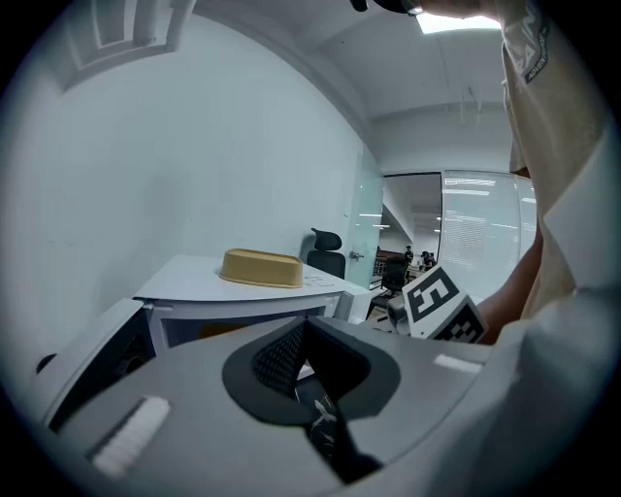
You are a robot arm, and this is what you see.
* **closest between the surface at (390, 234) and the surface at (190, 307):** The surface at (190, 307).
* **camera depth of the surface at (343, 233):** 149 centimeters.
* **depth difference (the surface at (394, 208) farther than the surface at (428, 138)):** 171 centimeters.
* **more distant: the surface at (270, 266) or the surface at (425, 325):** The surface at (270, 266).
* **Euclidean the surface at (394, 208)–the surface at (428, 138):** 187 centimeters.
